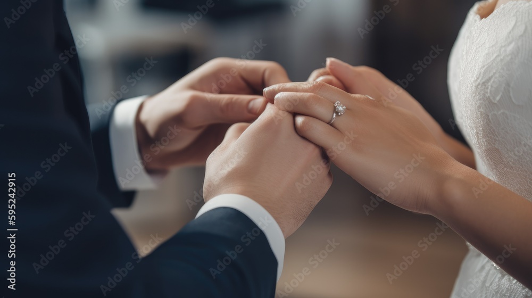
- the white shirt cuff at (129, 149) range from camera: 49.2 cm
